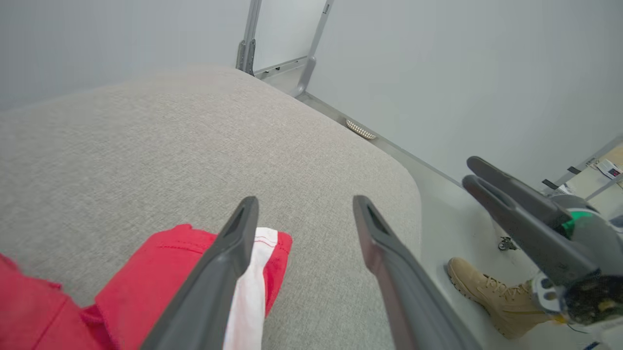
shallower of the spot at (x=505, y=292) and the spot at (x=283, y=69): spot at (x=505, y=292)
the spot at (x=95, y=39) observed depth (millimetres): 528
viewer distance to the spot at (x=454, y=38) (millimetres): 854
the spot at (x=418, y=233) depth value (millimetres): 336
the spot at (x=242, y=101) rearward offset from the spot at (x=400, y=305) (millimetres): 332
Distance (the spot at (x=454, y=38), the spot at (x=505, y=292)) (millimetres): 850
